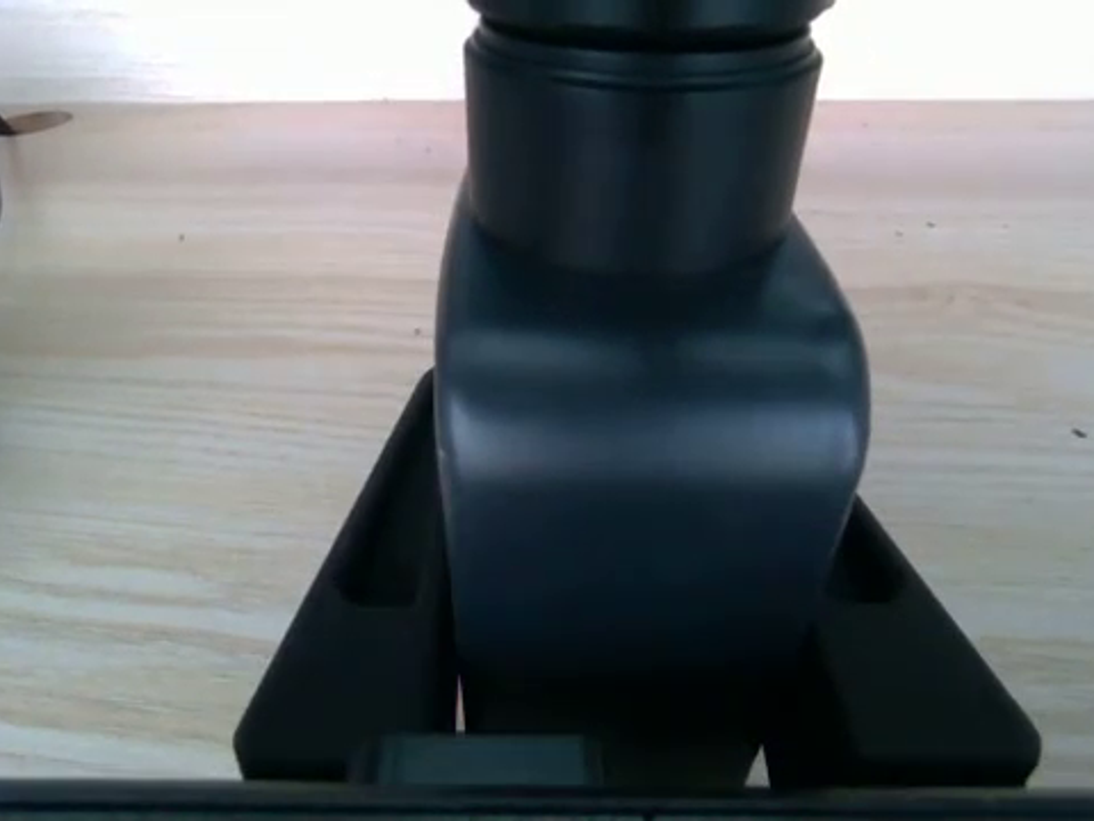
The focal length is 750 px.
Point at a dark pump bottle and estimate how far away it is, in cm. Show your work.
Pixel: (650, 354)
Opposite edges: (438, 339), (860, 339)
Span in the image = 860 - 438 = 422 px
True span ≈ 3.6 cm
Distance from the camera = focal length × true span / span in the image = 750 × 3.6 / 422 = 6.4 cm
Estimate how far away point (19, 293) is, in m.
0.290
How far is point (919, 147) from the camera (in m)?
0.351
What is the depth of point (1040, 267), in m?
0.262
